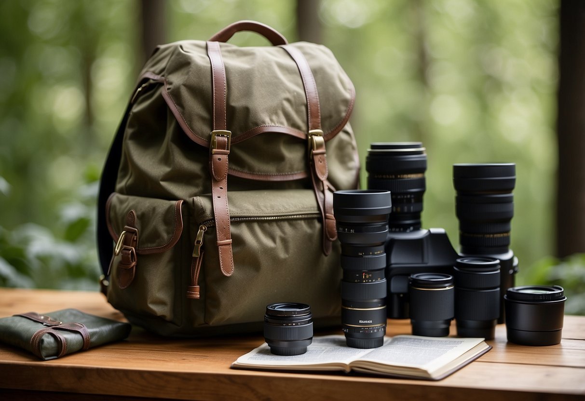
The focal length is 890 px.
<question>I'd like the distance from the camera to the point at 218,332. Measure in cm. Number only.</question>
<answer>124.8</answer>
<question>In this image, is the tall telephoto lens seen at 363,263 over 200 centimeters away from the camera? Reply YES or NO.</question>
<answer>NO</answer>
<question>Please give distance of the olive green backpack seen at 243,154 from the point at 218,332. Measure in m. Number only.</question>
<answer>0.251</answer>
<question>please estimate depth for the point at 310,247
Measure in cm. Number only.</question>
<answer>124.8</answer>
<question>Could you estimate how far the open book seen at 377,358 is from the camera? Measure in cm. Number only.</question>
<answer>110.8</answer>
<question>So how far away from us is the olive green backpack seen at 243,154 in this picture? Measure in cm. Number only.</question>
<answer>124.0</answer>
